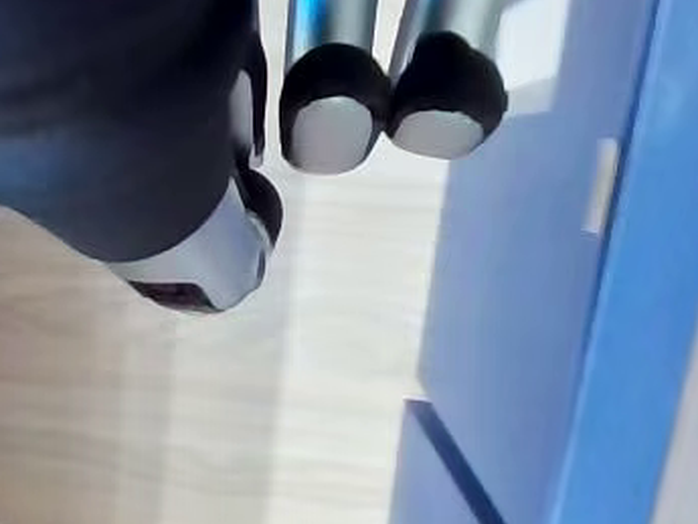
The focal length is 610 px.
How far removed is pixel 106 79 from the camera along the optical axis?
56mm

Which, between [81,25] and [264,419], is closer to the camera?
[81,25]

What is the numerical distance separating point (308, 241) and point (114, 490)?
0.246 meters

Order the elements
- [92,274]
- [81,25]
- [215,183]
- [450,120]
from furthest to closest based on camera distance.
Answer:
[92,274]
[450,120]
[215,183]
[81,25]

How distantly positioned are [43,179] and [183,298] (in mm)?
38

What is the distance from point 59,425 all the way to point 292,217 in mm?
241

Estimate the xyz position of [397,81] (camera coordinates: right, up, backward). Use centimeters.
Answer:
(1.0, 3.8, -13.2)

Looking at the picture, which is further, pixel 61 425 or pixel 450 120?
pixel 61 425

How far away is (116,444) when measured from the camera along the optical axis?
45.2cm

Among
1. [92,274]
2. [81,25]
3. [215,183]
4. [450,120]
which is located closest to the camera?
[81,25]

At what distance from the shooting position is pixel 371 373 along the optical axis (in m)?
0.479

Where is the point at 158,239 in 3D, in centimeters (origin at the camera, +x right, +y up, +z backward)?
(-2.6, 0.3, -8.1)

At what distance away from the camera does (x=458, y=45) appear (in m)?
0.130

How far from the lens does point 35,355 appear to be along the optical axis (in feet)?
1.412

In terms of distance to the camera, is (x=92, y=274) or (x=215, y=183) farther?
(x=92, y=274)

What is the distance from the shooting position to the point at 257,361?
46.2cm

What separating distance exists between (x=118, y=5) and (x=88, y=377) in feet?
1.453

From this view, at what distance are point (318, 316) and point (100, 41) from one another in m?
0.418

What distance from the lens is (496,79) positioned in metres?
0.126

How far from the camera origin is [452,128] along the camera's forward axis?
121 mm

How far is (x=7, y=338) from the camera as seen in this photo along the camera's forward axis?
0.424 m

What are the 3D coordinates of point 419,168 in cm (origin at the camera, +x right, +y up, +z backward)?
(5.0, 6.8, -46.2)

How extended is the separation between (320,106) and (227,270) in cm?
4.0
